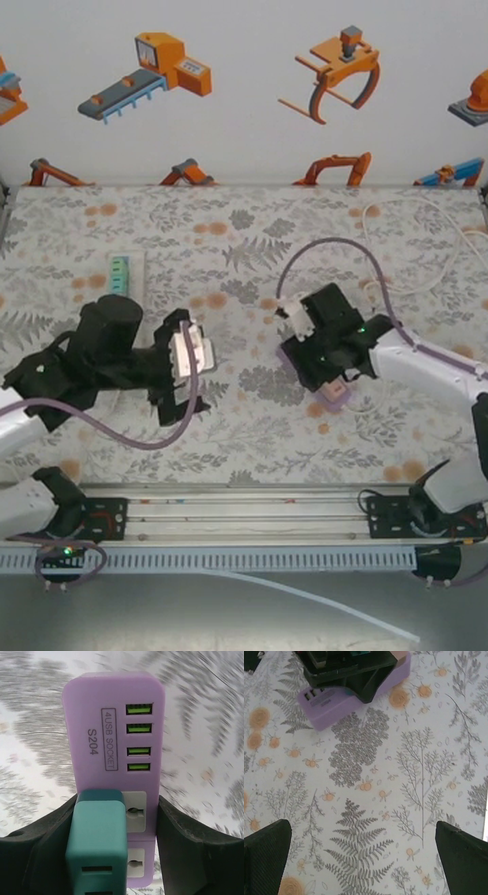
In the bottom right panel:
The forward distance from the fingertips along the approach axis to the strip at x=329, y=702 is 20 centimetres.
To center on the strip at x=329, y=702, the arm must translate left.
